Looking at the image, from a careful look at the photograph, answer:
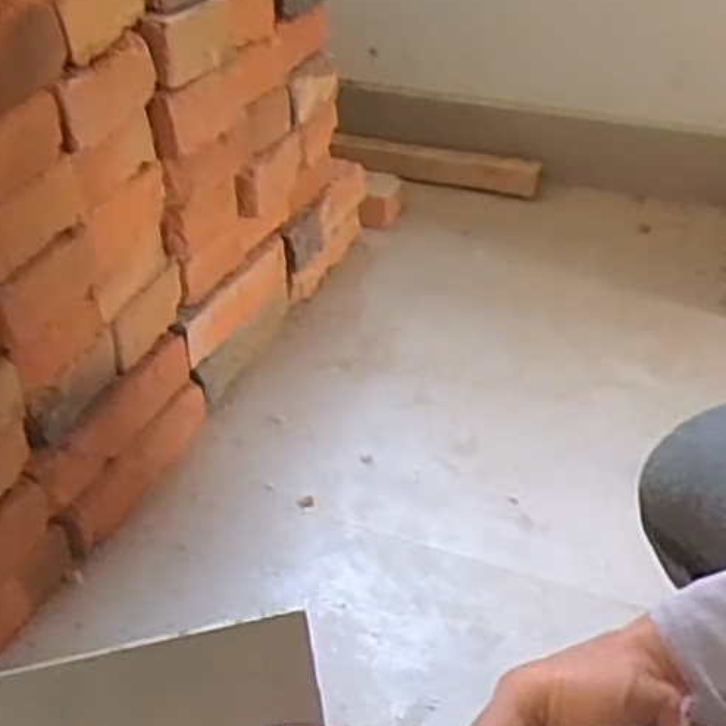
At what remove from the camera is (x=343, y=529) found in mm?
749

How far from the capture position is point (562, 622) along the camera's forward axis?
67.6cm

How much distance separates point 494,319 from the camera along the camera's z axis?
1.001m

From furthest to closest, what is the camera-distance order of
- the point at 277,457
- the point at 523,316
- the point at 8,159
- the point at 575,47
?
the point at 575,47, the point at 523,316, the point at 277,457, the point at 8,159

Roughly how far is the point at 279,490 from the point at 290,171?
29.7 cm

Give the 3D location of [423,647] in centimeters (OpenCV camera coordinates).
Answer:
(4.3, 19.9, 66.0)

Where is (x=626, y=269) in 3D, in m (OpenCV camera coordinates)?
(0.301, -0.106, 1.073)

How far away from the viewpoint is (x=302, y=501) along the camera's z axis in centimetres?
76.8

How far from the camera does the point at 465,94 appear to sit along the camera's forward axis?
1.246 m

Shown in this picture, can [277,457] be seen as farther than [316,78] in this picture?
No

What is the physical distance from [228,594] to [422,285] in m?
0.459

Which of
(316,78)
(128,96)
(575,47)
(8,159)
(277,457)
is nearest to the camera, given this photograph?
(8,159)

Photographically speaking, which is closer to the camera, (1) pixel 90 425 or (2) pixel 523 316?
(1) pixel 90 425

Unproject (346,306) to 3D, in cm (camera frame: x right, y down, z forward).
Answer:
(-1.7, -5.9, 99.0)

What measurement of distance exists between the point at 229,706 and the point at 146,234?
0.349 meters

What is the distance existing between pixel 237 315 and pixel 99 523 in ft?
0.758

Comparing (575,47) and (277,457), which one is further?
(575,47)

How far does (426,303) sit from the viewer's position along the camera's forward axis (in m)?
1.016

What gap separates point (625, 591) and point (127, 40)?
525 mm

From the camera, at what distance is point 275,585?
2.288 ft

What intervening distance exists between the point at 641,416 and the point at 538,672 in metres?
0.529

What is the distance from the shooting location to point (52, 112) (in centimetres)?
58.4

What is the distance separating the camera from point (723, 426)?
483 mm
